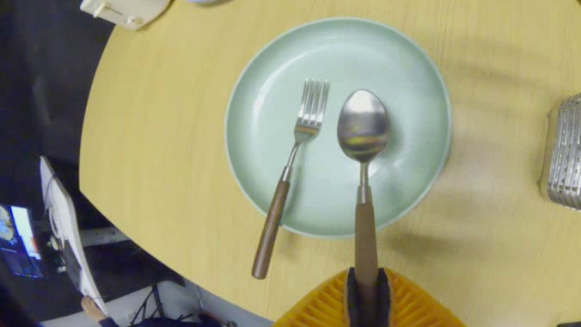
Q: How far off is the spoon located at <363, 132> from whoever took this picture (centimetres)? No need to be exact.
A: roughly 20 centimetres
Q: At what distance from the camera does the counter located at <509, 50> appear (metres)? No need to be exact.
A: roughly 0.17 metres
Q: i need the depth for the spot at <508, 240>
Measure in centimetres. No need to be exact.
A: roughly 17 centimetres
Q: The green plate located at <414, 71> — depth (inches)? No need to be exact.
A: roughly 8 inches
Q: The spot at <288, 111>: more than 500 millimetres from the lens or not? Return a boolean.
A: false
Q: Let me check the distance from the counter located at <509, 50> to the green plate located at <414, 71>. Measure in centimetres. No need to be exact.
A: roughly 10 centimetres
